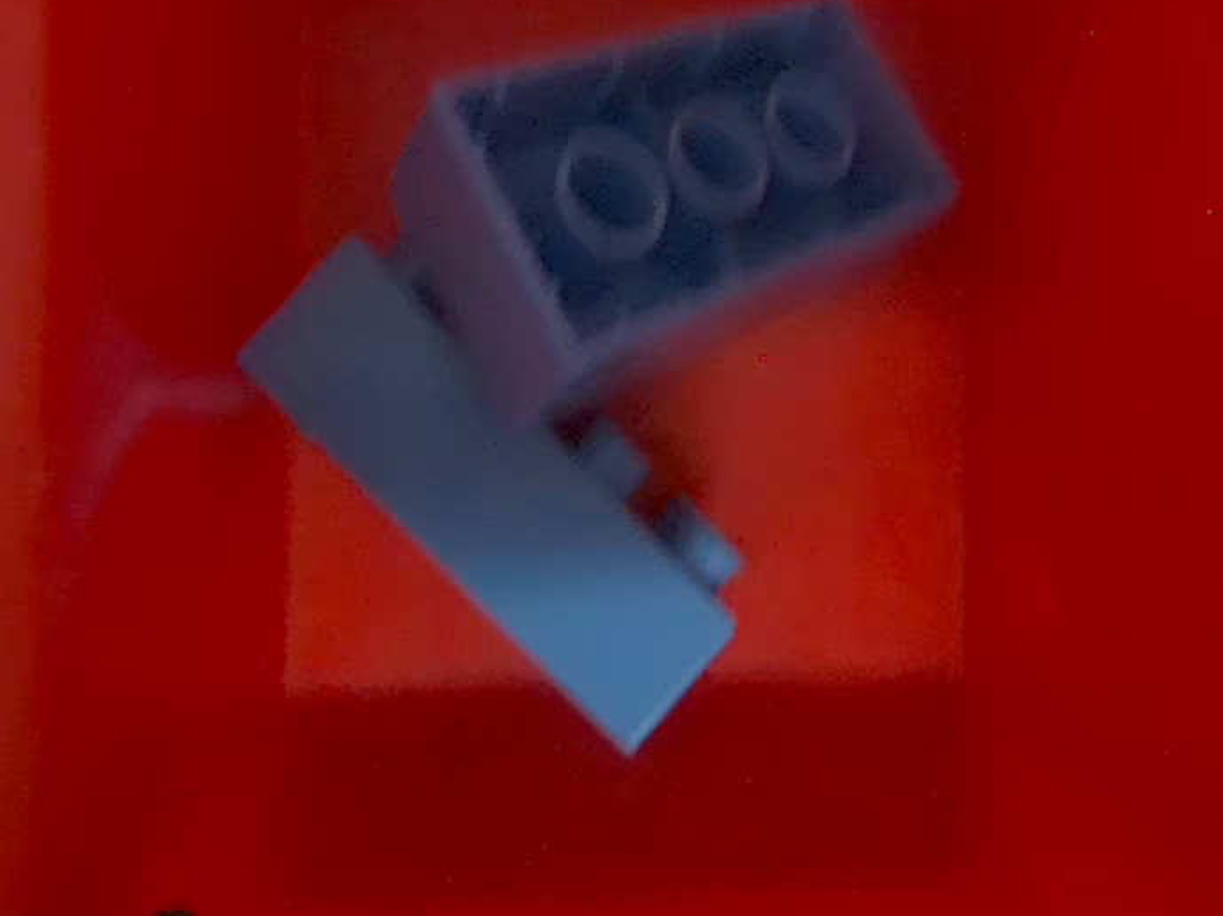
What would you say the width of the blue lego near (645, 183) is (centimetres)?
Somewhere near 3.0 cm.
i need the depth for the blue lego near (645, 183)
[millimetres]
About 125 mm.
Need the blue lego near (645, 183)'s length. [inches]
2.2 in.
